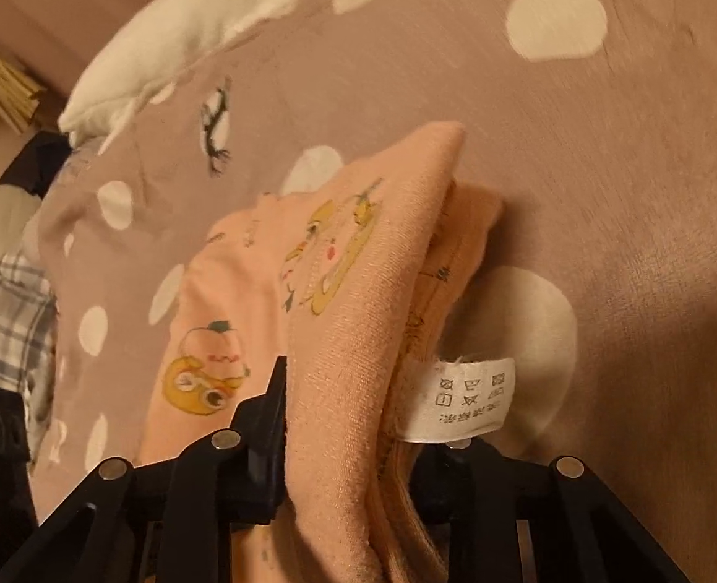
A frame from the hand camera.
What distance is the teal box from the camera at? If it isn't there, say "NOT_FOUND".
NOT_FOUND
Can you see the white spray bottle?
no
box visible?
no
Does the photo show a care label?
yes
